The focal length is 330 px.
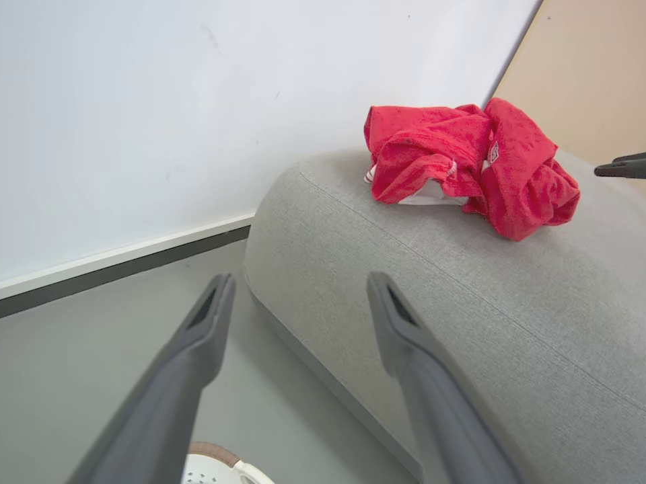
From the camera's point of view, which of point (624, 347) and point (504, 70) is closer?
point (624, 347)

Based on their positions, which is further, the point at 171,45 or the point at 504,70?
the point at 504,70

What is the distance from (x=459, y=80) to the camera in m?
1.23

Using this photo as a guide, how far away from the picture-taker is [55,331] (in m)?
0.49

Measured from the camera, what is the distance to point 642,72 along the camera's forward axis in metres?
1.11

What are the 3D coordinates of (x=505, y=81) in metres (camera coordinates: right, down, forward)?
(0.743, -0.660, 1.411)

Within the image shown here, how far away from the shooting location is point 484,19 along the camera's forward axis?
1.11 meters

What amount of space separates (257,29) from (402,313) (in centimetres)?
60.6

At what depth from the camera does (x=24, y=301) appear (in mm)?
485

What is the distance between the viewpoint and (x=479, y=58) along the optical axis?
1255mm

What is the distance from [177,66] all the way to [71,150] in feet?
0.66

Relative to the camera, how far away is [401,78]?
0.94 metres

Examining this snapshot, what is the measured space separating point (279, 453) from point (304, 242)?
312 mm

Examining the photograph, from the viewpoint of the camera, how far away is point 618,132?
120.2cm

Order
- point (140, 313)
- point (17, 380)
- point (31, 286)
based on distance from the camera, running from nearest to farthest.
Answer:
1. point (17, 380)
2. point (31, 286)
3. point (140, 313)

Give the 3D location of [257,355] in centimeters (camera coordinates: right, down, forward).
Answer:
(-11.8, 20.5, 57.6)

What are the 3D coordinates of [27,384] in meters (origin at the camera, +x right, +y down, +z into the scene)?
(-0.422, 0.203, 0.411)

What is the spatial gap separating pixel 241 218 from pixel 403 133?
49.8 centimetres

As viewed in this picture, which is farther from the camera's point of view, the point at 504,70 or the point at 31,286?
the point at 504,70

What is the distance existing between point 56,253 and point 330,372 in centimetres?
47.9

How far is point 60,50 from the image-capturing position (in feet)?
1.20

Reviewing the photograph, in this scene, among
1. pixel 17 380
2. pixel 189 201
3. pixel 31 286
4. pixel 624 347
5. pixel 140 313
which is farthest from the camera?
pixel 189 201

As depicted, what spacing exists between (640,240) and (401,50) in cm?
66.9
